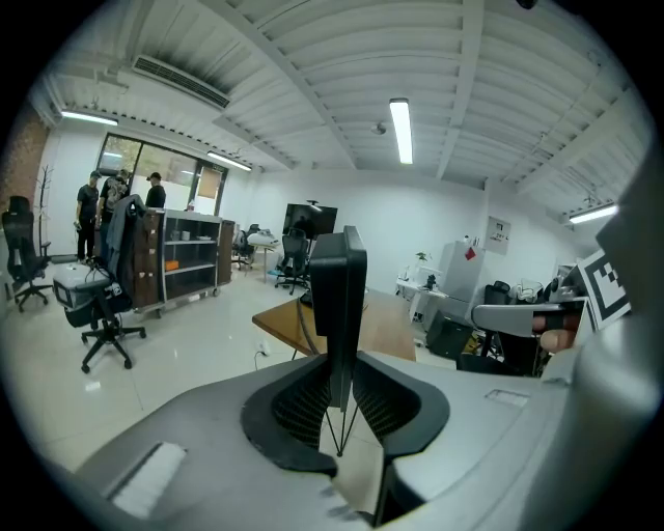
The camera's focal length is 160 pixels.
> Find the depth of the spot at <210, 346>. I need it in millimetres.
1023 mm.
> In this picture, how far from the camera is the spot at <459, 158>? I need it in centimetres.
Its depth is about 172.7 cm.
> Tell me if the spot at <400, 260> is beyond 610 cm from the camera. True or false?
false
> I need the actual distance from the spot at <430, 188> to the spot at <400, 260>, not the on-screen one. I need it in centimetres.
It comes to 141.3 cm.
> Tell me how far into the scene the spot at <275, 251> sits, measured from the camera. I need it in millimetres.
I'd estimate 3485 mm.
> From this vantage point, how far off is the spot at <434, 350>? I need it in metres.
1.547 m, roughly.
